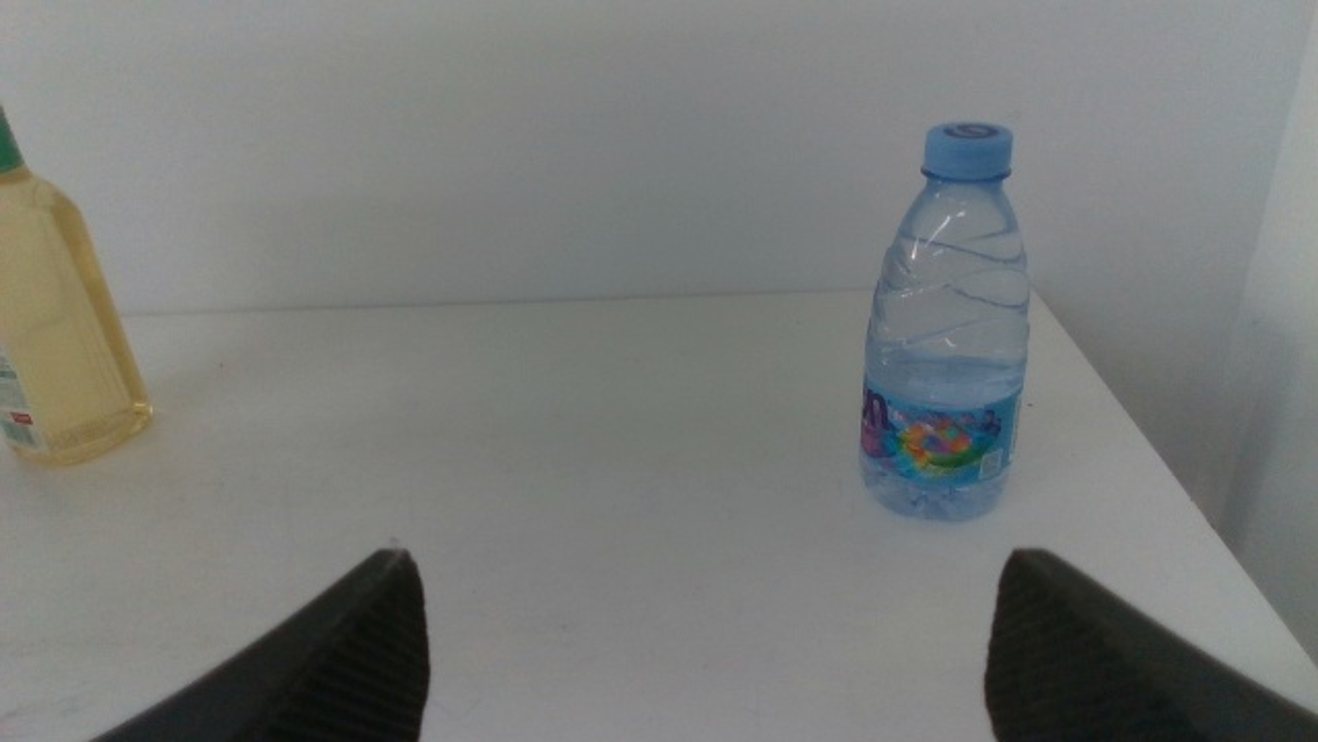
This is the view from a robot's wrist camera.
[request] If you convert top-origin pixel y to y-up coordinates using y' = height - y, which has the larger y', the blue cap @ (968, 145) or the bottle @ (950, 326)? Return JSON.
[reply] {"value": "the blue cap"}
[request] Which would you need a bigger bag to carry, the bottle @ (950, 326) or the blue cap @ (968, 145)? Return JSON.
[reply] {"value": "the bottle"}
